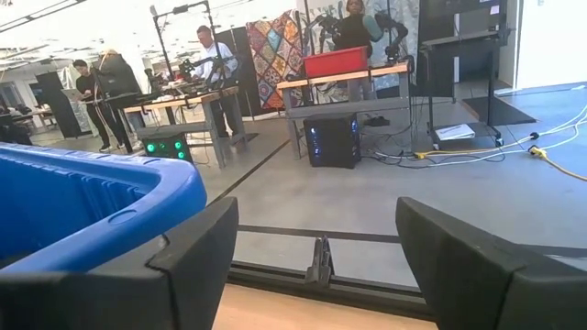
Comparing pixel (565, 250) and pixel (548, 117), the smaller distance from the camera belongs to pixel (565, 250).
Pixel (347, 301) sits 0.30 m from the camera.
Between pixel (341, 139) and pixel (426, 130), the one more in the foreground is pixel (341, 139).
